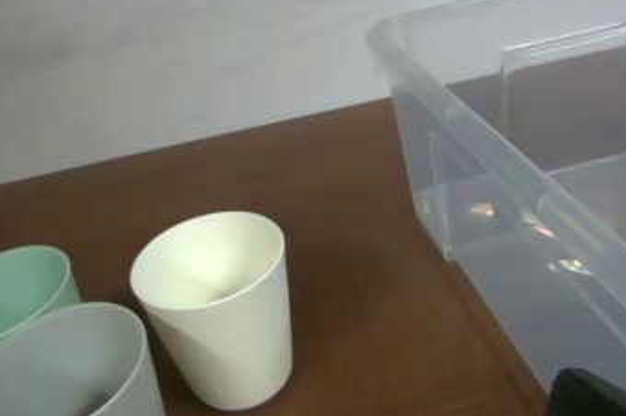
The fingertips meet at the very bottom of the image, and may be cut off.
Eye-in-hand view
gripper pushed 760 millimeters where it points... still short of the container @ (623, 102)? (yes/no)
no
Give the horizontal offset in the image from the fingertips to the container @ (623, 102). (in mm) Answer in a sentence.
It comes to 249 millimeters right.
